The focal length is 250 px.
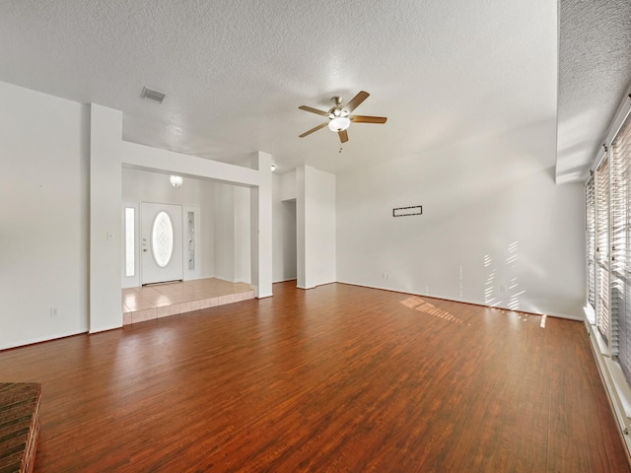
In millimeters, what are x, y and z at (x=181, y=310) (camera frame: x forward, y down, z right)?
(4336, 1286, -2309)

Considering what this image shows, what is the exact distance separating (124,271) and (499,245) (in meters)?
7.57

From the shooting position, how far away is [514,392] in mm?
2070

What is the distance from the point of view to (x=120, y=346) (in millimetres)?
2982

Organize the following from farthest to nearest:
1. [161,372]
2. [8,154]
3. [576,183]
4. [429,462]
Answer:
1. [576,183]
2. [8,154]
3. [161,372]
4. [429,462]

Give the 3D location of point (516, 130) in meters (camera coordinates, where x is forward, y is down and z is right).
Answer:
(4.18, -1.76, 3.34)

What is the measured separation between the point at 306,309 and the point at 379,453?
2.98 m

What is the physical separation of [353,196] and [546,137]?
385cm

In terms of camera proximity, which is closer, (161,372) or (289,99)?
(161,372)

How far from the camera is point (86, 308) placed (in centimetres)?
338

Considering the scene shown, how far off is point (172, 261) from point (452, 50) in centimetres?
668

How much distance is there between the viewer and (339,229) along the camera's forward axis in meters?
7.06

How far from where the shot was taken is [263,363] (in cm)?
255

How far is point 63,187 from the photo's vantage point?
325cm

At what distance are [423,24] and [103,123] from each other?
4028 mm

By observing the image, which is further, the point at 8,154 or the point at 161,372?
the point at 8,154

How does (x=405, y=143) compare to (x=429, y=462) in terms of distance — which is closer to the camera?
(x=429, y=462)

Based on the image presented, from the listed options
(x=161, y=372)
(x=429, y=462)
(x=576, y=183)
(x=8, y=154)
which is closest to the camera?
(x=429, y=462)

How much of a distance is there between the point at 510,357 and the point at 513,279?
6.99ft

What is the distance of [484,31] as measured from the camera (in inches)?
85.2

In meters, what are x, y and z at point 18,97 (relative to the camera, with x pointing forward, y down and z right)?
(3.00, -1.67, -3.56)

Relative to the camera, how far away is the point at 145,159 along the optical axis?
3762mm

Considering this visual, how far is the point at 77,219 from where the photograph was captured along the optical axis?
3.34 m
